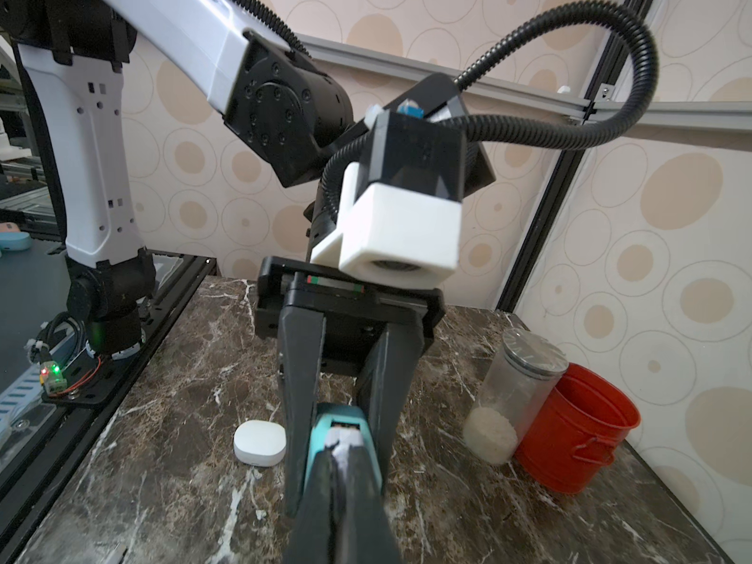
What is the longest measurement of the jar near (x=528, y=367)?
(A) 162 millimeters
(B) 96 millimeters
=> A
